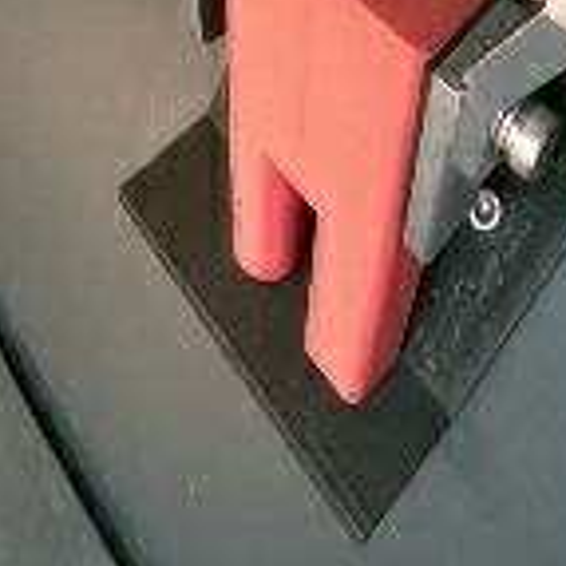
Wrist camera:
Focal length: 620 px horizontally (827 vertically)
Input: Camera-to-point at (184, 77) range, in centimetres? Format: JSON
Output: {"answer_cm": 24.3}
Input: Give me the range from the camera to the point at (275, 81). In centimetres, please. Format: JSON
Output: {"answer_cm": 14.6}
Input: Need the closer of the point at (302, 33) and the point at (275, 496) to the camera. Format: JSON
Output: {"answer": "point at (302, 33)"}
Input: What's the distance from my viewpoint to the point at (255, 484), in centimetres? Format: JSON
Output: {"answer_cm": 24.6}
